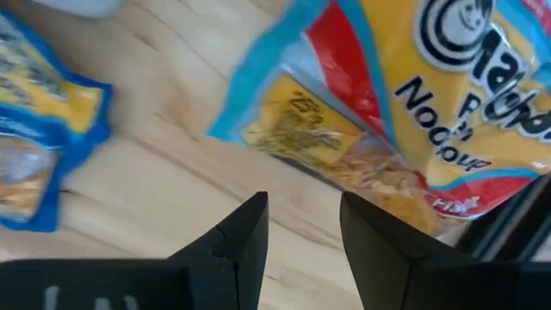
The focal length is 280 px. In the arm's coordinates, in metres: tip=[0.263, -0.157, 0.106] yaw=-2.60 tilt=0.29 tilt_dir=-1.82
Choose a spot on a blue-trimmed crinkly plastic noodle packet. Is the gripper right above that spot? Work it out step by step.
Blue-trimmed crinkly plastic noodle packet: at (54, 102)
Where the gripper would land: (260, 156)
Gap right in the image ≈ -0.124 m
Gap up in the image ≈ 0.041 m
Image right, in the arm's axes = (cos(yaw), sin(yaw)) = (cos(-2.60), sin(-2.60)) = (-0.857, -0.516)
Image up, in the arm's axes = (-sin(yaw), cos(yaw)) = (0.516, -0.857)
Move = gap right · image right + gap up · image up = -0.124 · (-0.857, -0.516) + 0.041 · (0.516, -0.857) = (0.127, 0.029) m
Target = tip + move = (0.263, -0.157) + (0.127, 0.029) = (0.390, -0.128) m
Distance to move = √(0.127² + 0.029²) = 0.130 m
Lined up (within 0.02 m)? 0.130 ≥ 0.02, so no
